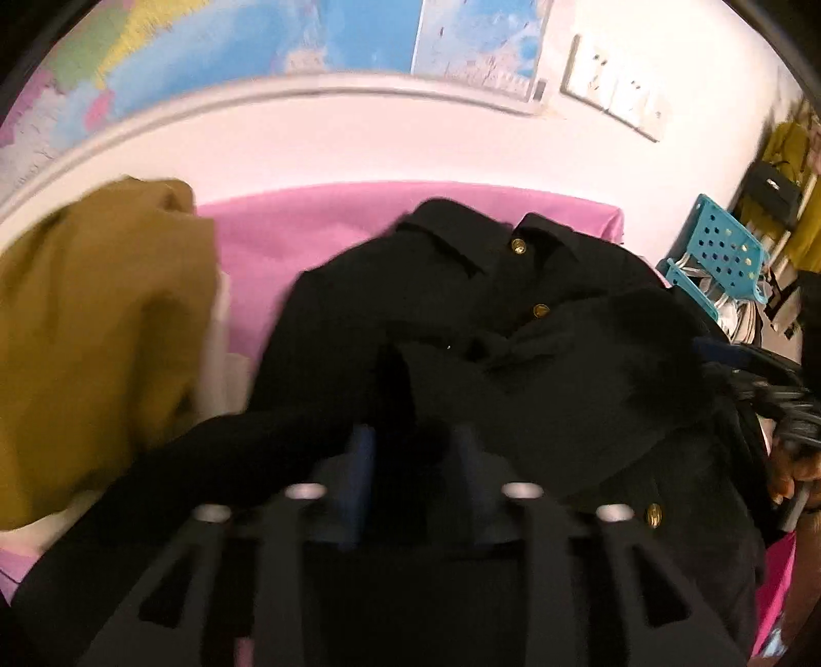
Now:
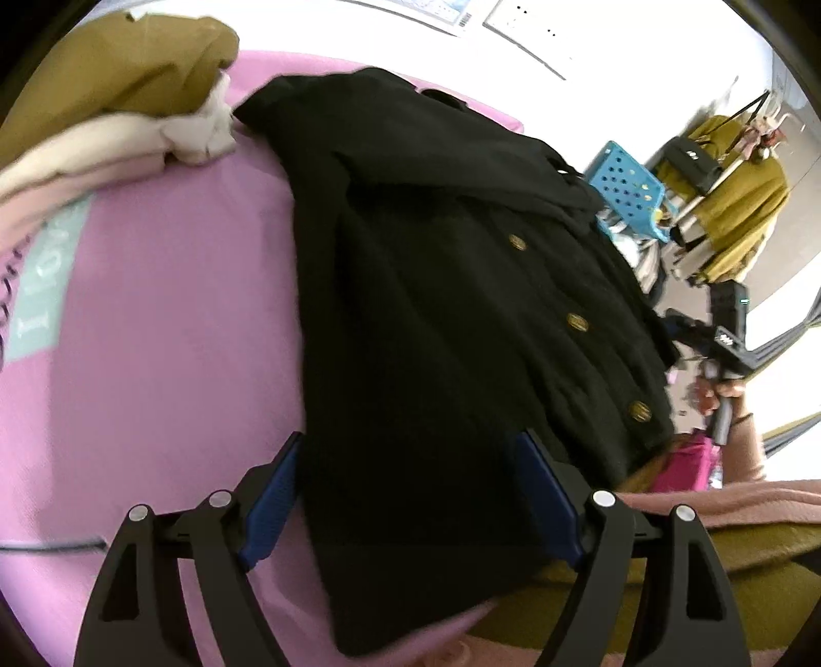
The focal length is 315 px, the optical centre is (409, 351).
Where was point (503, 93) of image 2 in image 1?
[596, 177]
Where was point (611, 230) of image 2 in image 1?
[715, 305]
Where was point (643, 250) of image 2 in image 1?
[740, 308]
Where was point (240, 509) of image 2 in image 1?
on the gripper
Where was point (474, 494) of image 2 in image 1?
out of view
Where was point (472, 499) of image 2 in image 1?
out of view
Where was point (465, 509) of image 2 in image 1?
out of view
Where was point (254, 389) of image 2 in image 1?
out of view
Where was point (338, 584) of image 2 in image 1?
out of view
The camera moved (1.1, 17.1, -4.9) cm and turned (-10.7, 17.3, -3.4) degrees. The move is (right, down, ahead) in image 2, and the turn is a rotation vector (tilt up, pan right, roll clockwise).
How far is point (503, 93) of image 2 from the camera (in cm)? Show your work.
Match in image 1: (596, 177)
Lens distortion: too large to triangulate
Estimated depth ≈ 42.7 cm
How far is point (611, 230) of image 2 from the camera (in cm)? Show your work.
Match in image 1: (715, 305)
Lens distortion: too large to triangulate
Estimated depth ≈ 74.6 cm
